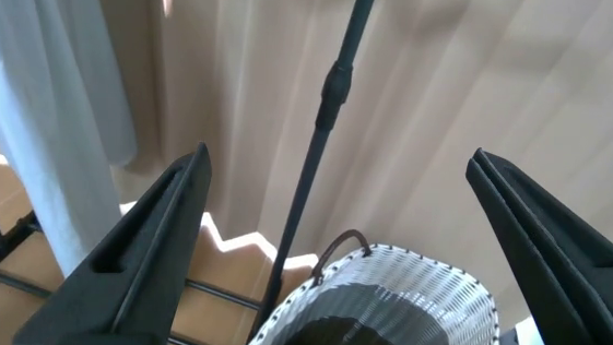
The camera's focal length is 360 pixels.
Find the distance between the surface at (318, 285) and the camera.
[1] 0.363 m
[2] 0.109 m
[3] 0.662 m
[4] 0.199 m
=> 3
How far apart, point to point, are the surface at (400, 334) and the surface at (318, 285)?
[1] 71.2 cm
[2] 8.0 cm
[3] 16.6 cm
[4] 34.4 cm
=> 4
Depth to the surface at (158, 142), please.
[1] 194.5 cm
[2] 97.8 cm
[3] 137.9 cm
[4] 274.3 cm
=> 2
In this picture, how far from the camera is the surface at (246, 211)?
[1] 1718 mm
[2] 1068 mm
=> 2
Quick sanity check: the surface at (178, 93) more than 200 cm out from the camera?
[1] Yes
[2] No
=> 2
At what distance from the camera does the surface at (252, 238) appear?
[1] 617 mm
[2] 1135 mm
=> 2
